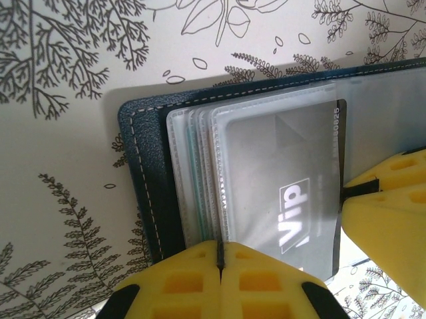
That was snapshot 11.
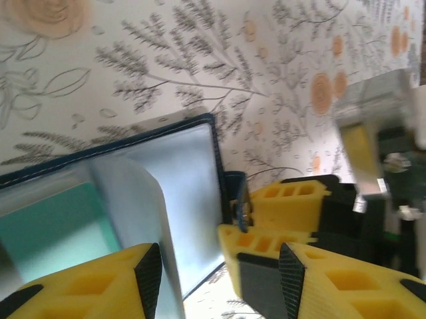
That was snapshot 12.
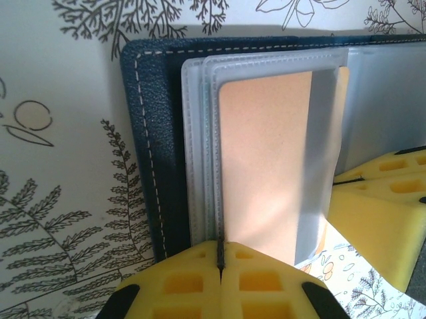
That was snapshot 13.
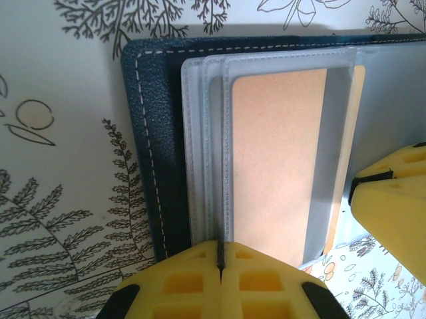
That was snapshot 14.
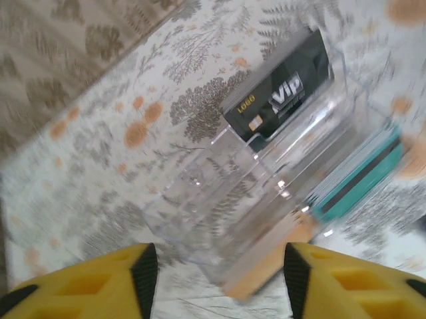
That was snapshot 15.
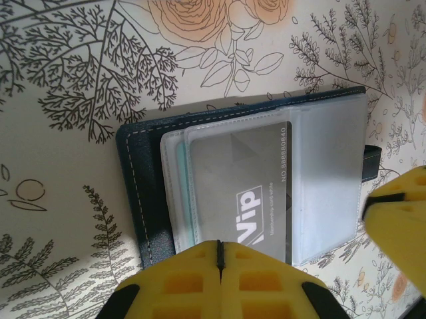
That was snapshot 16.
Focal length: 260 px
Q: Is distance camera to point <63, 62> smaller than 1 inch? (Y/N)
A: N
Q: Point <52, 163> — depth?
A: 3.3 inches
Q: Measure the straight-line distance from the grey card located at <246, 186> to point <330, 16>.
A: 4.3 inches
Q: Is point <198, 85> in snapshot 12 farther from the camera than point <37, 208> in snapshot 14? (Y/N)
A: Y
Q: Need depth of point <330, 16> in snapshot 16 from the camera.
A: 5.6 inches
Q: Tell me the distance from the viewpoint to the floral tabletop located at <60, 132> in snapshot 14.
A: 2.6 inches
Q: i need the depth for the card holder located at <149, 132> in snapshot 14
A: 2.9 inches
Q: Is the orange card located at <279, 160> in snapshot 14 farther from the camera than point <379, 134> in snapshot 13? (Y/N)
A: N
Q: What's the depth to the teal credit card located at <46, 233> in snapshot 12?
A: 3.9 inches
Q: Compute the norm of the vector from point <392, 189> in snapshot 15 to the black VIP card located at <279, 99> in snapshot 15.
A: 5.4 inches
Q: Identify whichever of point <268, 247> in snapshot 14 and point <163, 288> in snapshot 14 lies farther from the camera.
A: point <268, 247> in snapshot 14
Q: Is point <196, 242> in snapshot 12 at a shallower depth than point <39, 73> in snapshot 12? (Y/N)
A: N
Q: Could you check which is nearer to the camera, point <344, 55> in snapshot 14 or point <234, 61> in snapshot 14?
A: point <234, 61> in snapshot 14
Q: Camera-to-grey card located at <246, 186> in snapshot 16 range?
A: 4.6 inches
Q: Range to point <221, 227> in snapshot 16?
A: 4.5 inches
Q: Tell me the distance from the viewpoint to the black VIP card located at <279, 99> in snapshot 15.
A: 7.7 inches
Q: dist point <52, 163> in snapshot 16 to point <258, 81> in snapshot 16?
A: 3.6 inches
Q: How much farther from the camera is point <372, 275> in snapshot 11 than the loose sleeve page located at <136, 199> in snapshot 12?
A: 2.8 inches
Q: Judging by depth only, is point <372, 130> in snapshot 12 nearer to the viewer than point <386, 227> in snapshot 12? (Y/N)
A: Y
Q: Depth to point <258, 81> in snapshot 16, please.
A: 4.9 inches
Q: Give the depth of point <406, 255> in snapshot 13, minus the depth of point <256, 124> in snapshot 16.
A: -1.1 inches
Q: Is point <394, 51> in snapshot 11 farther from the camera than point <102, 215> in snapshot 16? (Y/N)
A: Y
